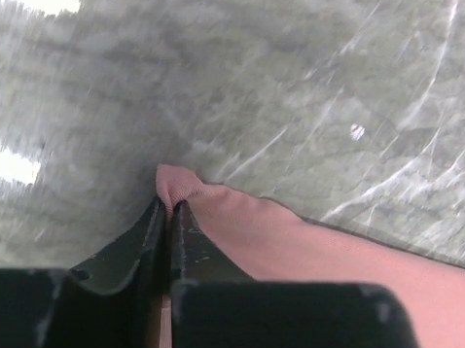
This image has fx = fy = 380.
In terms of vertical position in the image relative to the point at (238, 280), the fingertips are further up.
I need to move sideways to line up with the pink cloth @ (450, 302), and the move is 0.150 m right.
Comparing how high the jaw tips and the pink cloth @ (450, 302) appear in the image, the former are higher.
